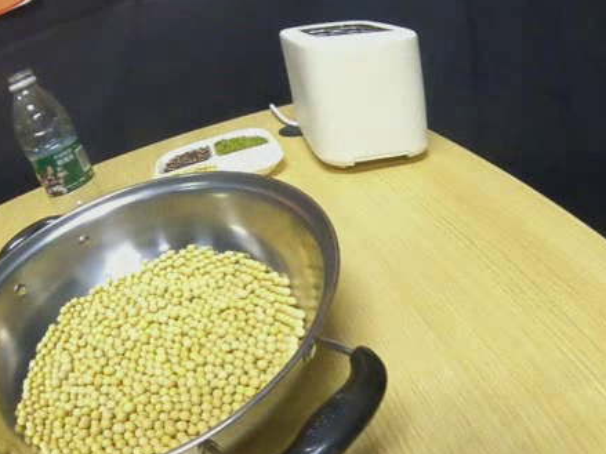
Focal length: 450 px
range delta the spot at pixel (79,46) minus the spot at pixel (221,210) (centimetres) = 33
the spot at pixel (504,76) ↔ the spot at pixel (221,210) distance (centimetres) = 72
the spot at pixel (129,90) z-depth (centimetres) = 71
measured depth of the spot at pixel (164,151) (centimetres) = 65
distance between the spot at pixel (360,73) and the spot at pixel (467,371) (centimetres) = 31
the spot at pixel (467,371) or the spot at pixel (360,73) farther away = spot at pixel (360,73)
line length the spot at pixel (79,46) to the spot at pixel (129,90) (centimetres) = 13
